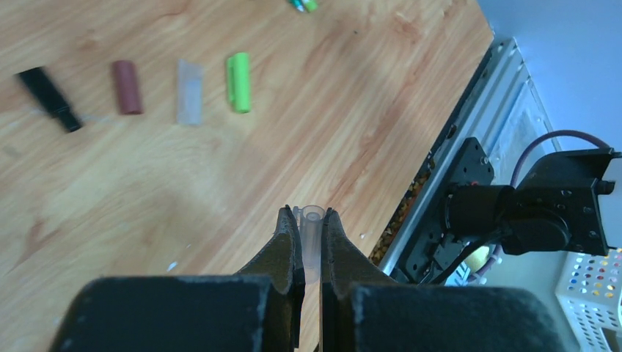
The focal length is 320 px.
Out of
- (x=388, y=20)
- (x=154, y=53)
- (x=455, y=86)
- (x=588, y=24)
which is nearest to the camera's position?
(x=154, y=53)

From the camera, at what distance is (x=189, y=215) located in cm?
21.0

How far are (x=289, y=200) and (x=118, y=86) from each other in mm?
137

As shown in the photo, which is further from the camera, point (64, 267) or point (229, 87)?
point (229, 87)

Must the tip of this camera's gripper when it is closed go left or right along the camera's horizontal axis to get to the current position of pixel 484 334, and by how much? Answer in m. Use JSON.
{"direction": "right", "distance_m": 0.018}

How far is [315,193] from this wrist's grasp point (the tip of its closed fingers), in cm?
11.8

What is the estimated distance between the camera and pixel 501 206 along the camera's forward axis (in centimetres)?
30.9

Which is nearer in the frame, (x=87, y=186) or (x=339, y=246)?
(x=339, y=246)

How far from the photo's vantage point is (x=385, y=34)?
1.057ft

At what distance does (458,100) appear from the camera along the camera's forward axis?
1.291 ft

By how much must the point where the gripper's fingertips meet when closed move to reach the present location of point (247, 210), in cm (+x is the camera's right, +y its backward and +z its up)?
(-4.9, -8.3, -0.5)

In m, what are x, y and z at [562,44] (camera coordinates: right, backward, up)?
(0.356, -0.454, 0.195)

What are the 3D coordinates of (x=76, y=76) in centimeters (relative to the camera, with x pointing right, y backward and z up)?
(-13.6, -17.8, 5.8)

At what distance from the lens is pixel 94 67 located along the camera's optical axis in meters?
0.183

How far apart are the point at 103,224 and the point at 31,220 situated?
0.106 ft

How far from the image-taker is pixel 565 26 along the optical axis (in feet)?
1.433

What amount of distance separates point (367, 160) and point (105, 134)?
20.7 cm

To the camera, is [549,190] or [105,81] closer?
[105,81]

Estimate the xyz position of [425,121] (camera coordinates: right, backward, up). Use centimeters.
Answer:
(12.1, -35.3, 6.4)

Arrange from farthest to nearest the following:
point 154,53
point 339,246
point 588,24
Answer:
1. point 588,24
2. point 154,53
3. point 339,246

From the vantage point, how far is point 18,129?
6.43 inches

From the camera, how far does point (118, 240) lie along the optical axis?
0.612 ft

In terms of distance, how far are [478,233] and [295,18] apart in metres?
0.274

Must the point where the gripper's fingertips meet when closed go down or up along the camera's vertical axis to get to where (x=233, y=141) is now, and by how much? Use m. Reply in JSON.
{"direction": "up", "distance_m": 0.044}

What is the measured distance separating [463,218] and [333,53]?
0.708ft

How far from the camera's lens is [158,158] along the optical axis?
0.658 ft

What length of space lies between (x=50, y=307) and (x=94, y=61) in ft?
0.455
